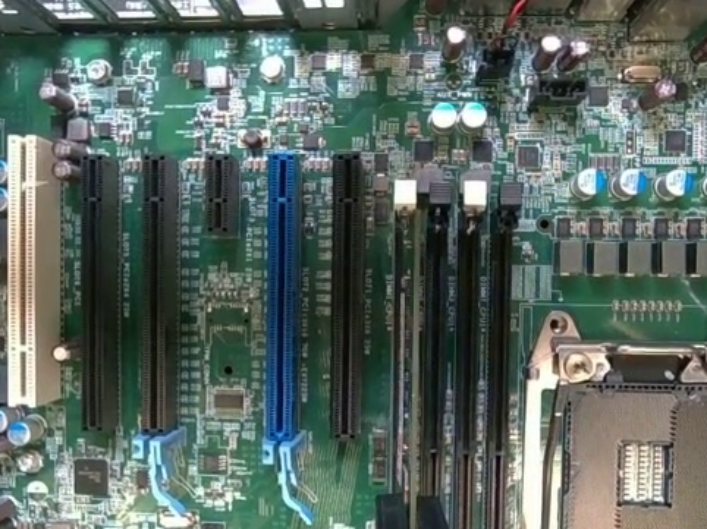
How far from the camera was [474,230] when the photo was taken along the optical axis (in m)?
0.181

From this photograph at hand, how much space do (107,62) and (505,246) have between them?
14.5cm

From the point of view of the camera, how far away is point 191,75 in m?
0.195

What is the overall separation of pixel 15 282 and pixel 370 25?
5.52 inches

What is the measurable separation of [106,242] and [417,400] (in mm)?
114

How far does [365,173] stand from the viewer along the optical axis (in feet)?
0.626

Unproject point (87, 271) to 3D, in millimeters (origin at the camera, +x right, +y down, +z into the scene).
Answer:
(-86, 3, 188)

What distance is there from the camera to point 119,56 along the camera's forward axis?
0.648ft

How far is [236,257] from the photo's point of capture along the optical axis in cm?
19.3

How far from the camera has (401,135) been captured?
0.624ft

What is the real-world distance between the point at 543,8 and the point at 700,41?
0.163ft

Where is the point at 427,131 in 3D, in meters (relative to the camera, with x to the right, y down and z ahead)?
(0.024, -0.043, 0.190)

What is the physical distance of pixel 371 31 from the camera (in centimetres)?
19.2

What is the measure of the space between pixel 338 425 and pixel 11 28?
0.559 ft

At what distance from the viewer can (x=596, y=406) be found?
0.181m

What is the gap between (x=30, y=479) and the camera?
19.5 cm

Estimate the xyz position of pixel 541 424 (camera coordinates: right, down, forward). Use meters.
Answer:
(0.061, 0.052, 0.182)

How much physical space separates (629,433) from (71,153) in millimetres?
201
